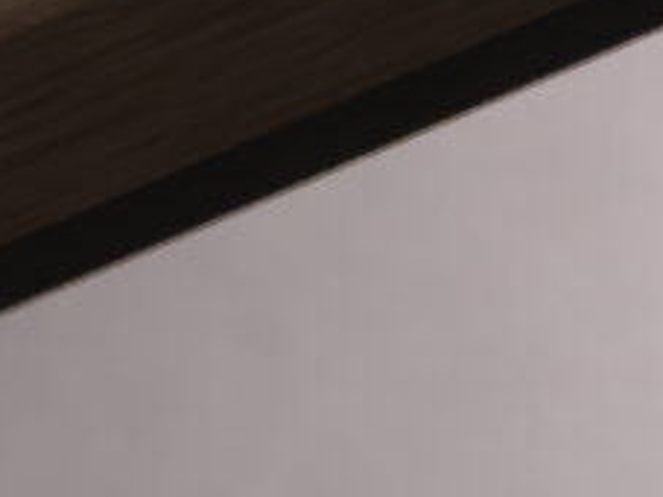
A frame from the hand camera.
the depth at point <500, 159> (centimetres)? No need to be exact. Leave out the unit. -> 31
the depth at point <182, 220> (centimetres)? No need to be exact. Leave out the unit. -> 124
the depth at point <354, 150> (centimetres)? No need to be exact. Leave out the unit. -> 124
the depth at point <118, 4> (centimetres)? No need to be exact. Leave out the unit. -> 89
the depth at point <94, 89> (centimetres)? No need to be exact. Leave out the unit. -> 101
